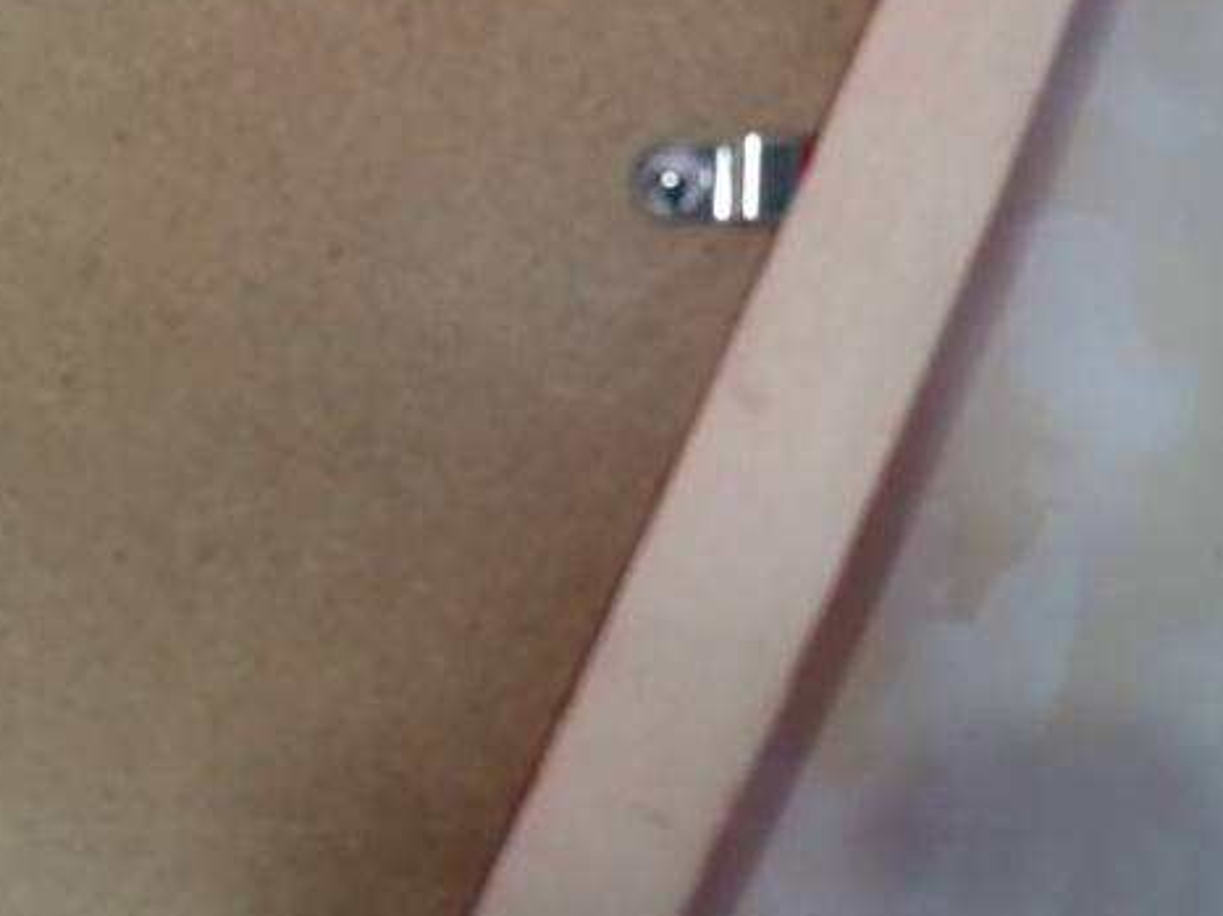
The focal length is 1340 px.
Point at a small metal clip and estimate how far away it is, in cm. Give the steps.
Location: (741, 179)
Opposite edges: (633, 178), (799, 178)
Size in the image = 799 − 633 = 166 px
Real size ≈ 1.5 cm
Depth = focal length × real size ÷ size in the image = 1340 × 1.5 ÷ 166 = 12.1 cm
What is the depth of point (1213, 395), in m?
0.117
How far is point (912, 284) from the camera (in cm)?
11.6
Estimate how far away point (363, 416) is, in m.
0.124
